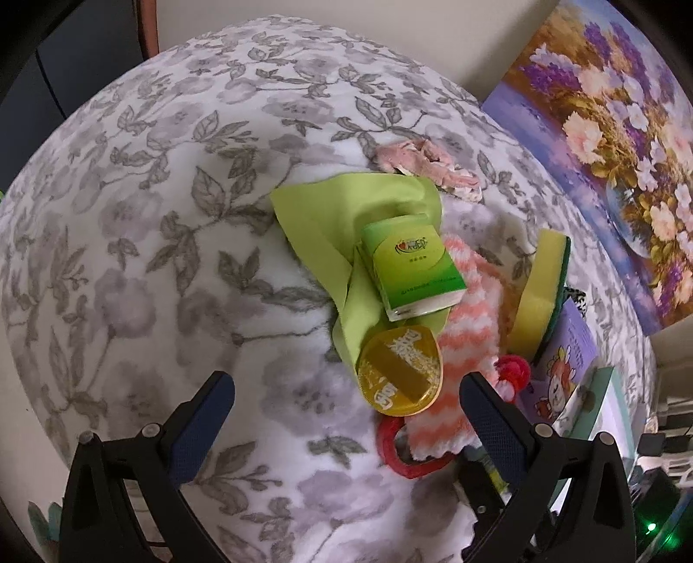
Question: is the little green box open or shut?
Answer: it's shut.

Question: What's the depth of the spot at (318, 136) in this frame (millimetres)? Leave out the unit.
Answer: 210

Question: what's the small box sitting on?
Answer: a lime green cloth

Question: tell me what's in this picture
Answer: a robot gripper is over a table with a grey floral cover, where a green box, a round gold-lidded item, a sponge, some cloths and other small things are piled near a flower painting.

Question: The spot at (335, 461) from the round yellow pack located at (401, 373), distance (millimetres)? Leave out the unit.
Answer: 75

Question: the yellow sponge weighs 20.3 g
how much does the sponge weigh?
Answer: 20.3 g

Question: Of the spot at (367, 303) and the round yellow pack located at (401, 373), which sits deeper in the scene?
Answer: spot at (367, 303)

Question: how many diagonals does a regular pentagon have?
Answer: a regular pentagon has five diagonals.

